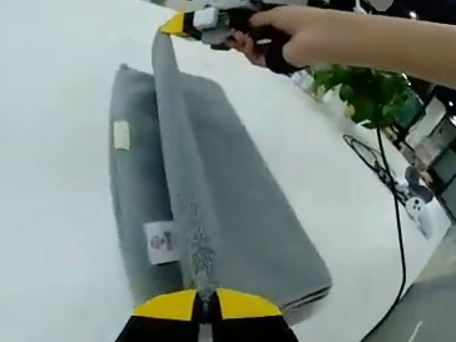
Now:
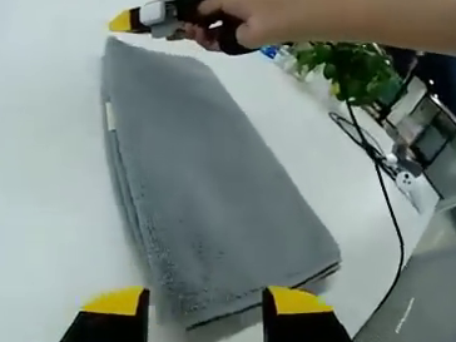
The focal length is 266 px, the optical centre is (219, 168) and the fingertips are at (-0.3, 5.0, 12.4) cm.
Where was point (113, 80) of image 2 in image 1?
[121, 103]
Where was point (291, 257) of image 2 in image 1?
[280, 280]
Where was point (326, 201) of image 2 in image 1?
[328, 226]
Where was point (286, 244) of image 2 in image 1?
[278, 269]
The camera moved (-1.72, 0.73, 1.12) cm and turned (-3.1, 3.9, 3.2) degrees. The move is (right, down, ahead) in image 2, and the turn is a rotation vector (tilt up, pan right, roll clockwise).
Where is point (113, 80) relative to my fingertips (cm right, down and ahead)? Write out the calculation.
Match in image 1: (121, 103)
Lens distortion: too large to triangulate
Depth ~ 25.7 cm
Right of the camera ~ -11.4 cm
Down from the camera ~ -9.4 cm
From the fingertips = (right, down, depth) - fingertips = (-11.4, -9.4, 25.7) - (-0.3, 5.0, 12.4) = (-11.1, -14.4, 13.3) cm
Would the fingertips close on that exact spot? no
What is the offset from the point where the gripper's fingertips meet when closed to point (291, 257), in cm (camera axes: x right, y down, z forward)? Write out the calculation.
Match in image 1: (280, 280)
Lens distortion: large, but it mostly cancels out here
With the camera's turn undone = (280, 280) rotated by (3.1, -3.9, -3.2) degrees = (266, 259)
Disparity in x = 266 - 291 = -25 px
Pixels from centre = 266 - 219 = 47 px
Depth = (focal length * move right - pixels from centre * move ahead) / disparity = (266 * (-1.72) - 47 * 1.12) / (-25) = (-457.52 - 52.64) / (-25) = -510.16 / (-25) = 20.4 cm
Right of the camera ~ 5.9 cm
Down from the camera ~ 7.3 cm
From the fingertips = (right, down, depth) - fingertips = (5.9, 7.3, 20.4) - (-0.3, 5.0, 12.4) = (6.2, 2.3, 8.0) cm
Would the fingertips close on that exact spot? no
